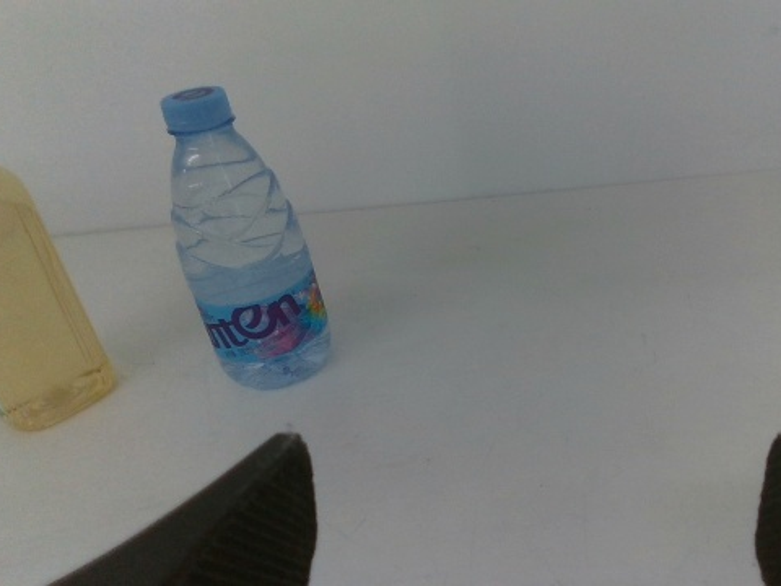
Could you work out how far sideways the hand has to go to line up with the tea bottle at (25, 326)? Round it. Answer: 26 cm to the left
